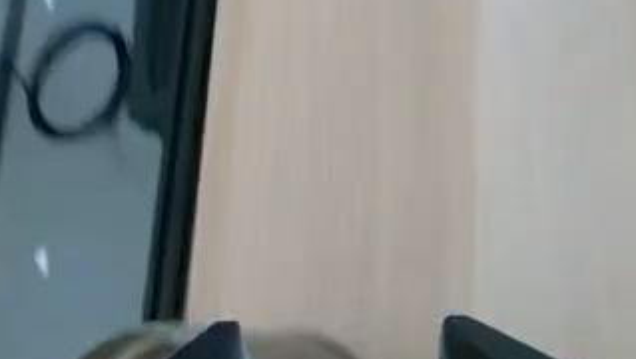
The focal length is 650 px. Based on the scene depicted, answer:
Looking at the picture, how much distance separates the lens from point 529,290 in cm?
20.4

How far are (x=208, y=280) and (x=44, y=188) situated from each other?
147.9 centimetres

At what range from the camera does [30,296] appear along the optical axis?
1.511 meters

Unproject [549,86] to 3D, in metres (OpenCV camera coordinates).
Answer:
(0.076, -0.030, 0.220)

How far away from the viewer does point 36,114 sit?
1556 mm

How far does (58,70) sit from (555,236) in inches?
60.73

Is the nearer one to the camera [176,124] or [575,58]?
[575,58]

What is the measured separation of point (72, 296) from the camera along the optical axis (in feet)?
4.801

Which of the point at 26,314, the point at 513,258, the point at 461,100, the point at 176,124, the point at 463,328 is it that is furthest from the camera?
the point at 26,314

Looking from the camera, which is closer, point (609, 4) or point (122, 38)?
point (609, 4)

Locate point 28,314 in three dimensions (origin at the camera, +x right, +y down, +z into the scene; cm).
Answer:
(-70.2, 32.6, 150.0)

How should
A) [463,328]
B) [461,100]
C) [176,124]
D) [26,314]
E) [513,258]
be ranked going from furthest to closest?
[26,314]
[176,124]
[461,100]
[513,258]
[463,328]

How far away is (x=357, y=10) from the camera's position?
0.822 ft

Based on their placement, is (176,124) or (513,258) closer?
(513,258)

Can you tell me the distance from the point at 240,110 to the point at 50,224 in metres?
1.431

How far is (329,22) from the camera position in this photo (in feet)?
0.831

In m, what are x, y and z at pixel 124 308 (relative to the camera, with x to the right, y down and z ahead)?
(-0.433, 0.287, 1.399)

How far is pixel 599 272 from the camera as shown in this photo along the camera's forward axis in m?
0.200

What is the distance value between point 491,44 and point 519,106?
0.081ft

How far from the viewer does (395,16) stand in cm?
24.5

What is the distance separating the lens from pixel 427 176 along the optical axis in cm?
22.5

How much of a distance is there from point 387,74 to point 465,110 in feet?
0.103

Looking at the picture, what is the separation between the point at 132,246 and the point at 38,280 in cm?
28.6
